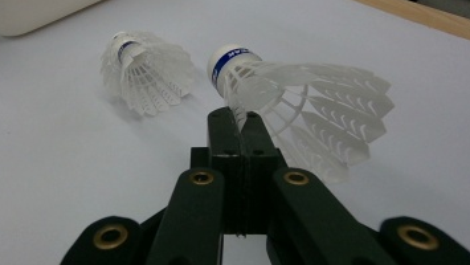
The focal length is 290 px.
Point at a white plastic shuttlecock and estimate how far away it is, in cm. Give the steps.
Location: (322, 104)
Opposite edges: (226, 103), (384, 133)
Apparent size = √((384 − 226)² + (133 − 103)²) = 161 px
Actual size ≈ 6.9 cm
Distance from the camera = focal length × actual size ÷ apparent size = 290 × 6.9 ÷ 161 = 12.4 cm
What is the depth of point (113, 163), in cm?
21.5
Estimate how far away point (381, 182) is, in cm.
20.2
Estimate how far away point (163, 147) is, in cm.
22.4
